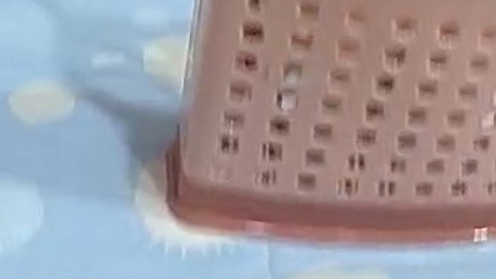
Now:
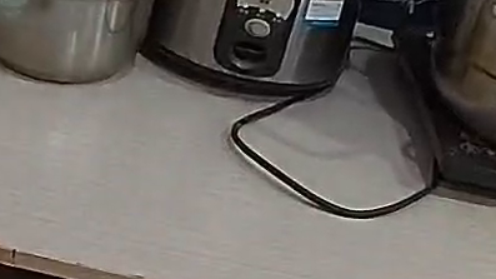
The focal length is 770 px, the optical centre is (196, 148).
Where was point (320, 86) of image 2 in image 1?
out of view
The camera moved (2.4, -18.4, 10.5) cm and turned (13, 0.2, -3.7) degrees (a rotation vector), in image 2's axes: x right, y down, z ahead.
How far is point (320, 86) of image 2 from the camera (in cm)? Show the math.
Same point in image 1: out of view, so can't triangulate
Depth ≈ 84.8 cm
